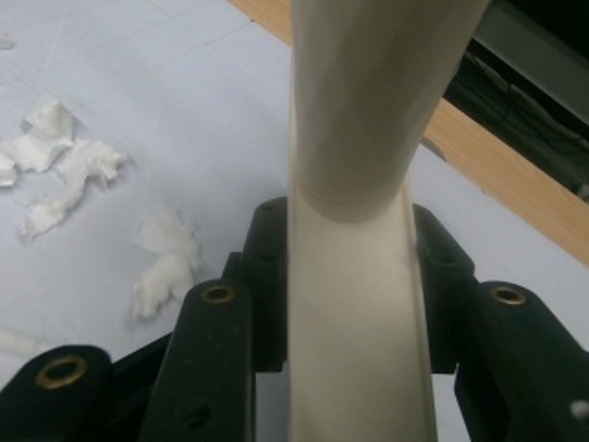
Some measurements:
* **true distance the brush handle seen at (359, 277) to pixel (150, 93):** 0.184m
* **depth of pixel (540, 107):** 1.523m
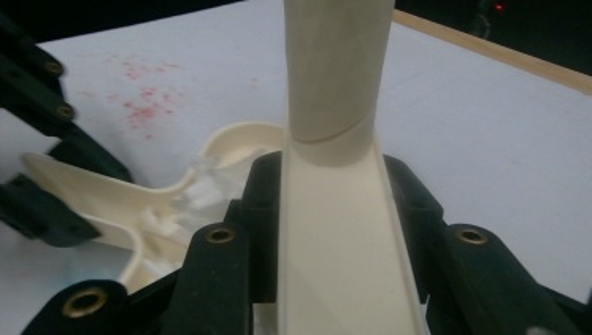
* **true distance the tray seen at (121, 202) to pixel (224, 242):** 0.128m
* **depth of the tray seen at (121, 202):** 0.174m
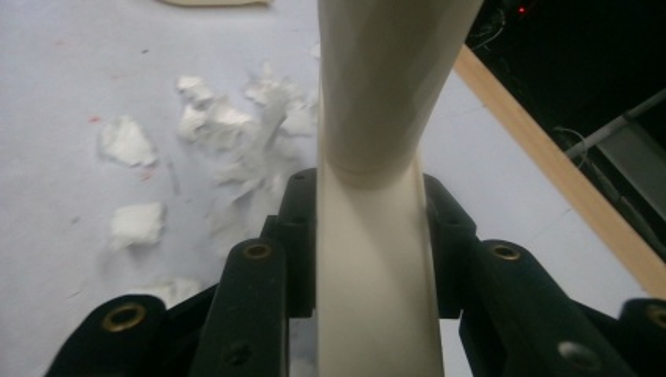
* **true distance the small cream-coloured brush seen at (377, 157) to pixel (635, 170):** 1.619m
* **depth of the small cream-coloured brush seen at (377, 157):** 0.088m
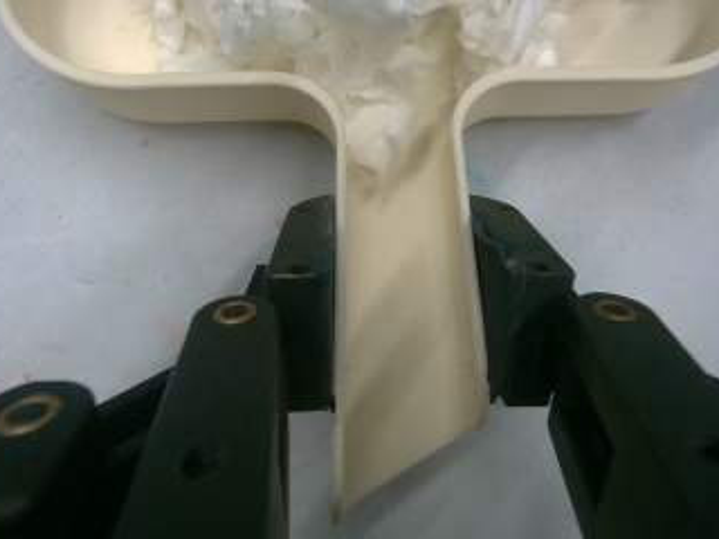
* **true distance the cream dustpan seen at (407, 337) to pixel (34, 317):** 0.088m
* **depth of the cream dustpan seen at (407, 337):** 0.099m
